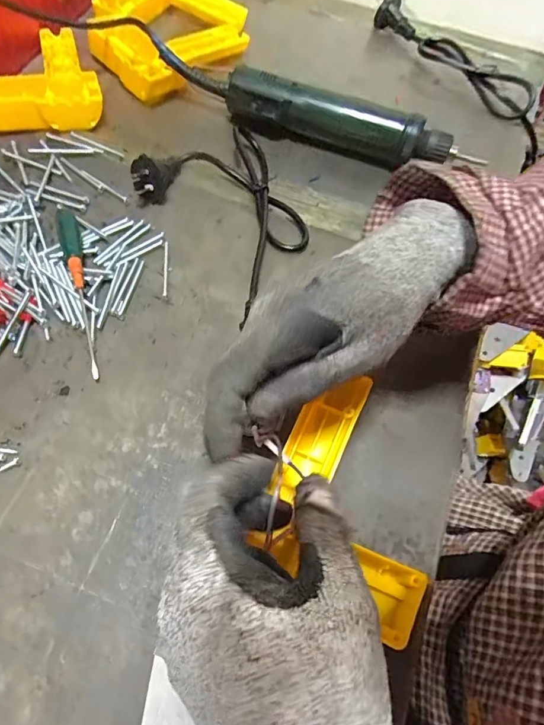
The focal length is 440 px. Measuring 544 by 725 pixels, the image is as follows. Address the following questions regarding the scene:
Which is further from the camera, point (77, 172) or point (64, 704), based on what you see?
point (77, 172)

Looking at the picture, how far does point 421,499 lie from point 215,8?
571mm

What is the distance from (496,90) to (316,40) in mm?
203

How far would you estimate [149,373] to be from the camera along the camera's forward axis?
315 mm

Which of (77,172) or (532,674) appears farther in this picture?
(77,172)

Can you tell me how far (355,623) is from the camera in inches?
5.49

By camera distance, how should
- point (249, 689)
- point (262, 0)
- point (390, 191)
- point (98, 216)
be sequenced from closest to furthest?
point (249, 689), point (390, 191), point (98, 216), point (262, 0)

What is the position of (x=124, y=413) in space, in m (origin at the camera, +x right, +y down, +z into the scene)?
(-0.106, 0.038, 0.296)

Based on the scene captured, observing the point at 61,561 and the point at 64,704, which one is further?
the point at 61,561

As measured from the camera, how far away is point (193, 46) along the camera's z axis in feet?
1.680

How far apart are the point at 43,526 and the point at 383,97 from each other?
586 millimetres

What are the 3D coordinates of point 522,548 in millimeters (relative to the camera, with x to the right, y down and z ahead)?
(153, 118, 272)

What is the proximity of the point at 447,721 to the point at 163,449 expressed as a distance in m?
0.287

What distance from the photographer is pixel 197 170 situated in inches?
16.67

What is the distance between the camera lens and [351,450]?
30.4 cm

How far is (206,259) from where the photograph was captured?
378mm

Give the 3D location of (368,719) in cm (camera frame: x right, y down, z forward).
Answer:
(3.0, 11.1, 12.3)

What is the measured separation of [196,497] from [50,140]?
1.335 ft

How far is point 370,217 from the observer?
0.307m

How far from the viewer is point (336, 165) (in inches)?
18.34

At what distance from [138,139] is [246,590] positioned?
44.8 cm

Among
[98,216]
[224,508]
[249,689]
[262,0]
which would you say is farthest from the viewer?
[262,0]

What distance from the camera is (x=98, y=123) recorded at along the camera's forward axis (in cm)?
44.1
